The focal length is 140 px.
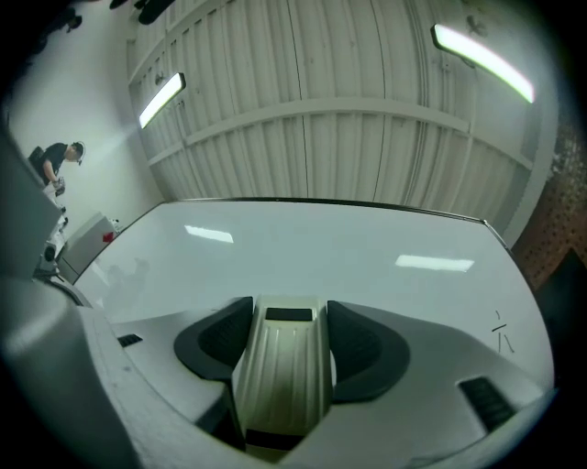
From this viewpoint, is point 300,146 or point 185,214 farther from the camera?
point 300,146

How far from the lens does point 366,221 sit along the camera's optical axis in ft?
0.728

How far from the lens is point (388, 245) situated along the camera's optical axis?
0.576 feet

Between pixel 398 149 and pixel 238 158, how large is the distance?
1.665 metres

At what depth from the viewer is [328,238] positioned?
204 millimetres

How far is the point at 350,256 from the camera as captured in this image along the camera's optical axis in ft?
0.566

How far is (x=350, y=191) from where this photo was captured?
52.69 inches

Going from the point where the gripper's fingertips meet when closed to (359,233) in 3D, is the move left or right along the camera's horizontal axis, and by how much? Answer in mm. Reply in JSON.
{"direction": "right", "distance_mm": 111}

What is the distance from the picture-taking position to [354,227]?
214mm

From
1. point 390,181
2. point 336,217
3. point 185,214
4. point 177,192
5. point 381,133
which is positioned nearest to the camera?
point 336,217

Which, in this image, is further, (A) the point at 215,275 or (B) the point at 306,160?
(B) the point at 306,160

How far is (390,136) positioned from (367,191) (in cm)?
56.9

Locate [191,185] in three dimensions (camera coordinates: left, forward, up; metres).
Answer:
(1.718, 1.986, 0.820)

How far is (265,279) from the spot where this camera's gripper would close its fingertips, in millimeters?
62

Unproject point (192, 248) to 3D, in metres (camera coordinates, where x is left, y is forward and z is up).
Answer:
(0.185, 0.223, -0.028)

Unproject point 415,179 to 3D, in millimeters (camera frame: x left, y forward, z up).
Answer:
(-1182, 1009, 521)

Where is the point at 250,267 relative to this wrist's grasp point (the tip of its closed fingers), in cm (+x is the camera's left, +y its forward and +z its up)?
(4.9, 7.4, 0.7)

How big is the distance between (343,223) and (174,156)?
268.8cm

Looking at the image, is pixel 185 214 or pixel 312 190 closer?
pixel 185 214

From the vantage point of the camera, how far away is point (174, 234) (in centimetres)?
26.4

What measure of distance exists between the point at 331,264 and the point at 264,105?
5.045 ft

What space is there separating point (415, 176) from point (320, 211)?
1.427 m

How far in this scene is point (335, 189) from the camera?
137.3 cm

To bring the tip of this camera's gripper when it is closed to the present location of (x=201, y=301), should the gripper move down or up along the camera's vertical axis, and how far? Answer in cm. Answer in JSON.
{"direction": "down", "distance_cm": 3.2}

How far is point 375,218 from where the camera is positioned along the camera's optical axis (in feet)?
0.741

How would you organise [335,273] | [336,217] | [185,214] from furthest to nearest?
1. [185,214]
2. [336,217]
3. [335,273]

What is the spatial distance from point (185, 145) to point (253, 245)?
2057 millimetres
